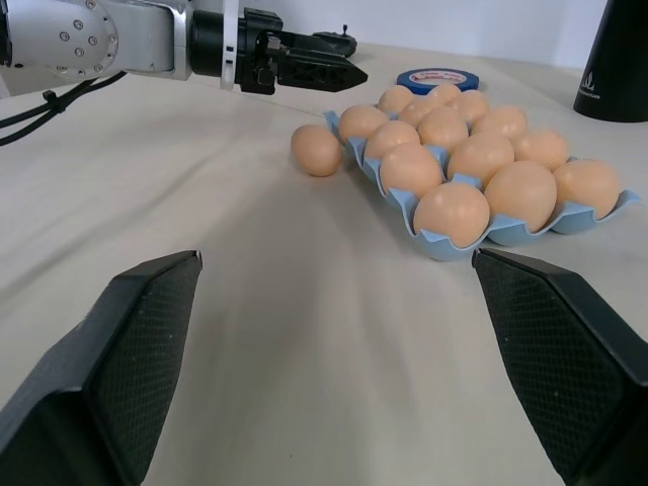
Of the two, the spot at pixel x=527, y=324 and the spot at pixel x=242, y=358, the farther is the spot at pixel x=242, y=358.
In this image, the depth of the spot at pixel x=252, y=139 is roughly 42.2 centimeters.
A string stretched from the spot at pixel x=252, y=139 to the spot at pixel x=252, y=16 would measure 13.1 centimeters.
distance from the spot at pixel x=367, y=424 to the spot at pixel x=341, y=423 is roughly 1.0 centimeters
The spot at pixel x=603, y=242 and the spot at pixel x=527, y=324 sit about 23.7 centimeters from each other.
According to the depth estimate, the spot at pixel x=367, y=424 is 16.3 centimeters from the camera.
